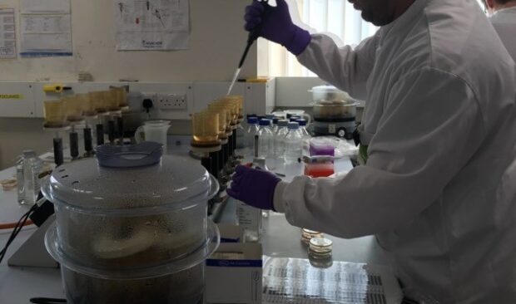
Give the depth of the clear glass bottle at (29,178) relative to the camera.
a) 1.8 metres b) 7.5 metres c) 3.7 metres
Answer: a)
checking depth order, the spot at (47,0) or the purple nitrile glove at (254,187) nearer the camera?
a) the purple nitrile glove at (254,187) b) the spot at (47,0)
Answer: a)
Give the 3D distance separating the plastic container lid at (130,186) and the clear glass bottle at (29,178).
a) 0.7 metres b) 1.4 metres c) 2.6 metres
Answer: a)
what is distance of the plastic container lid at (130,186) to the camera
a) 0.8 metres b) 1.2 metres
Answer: b)
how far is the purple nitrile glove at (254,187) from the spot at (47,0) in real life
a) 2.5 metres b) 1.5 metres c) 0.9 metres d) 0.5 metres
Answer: b)
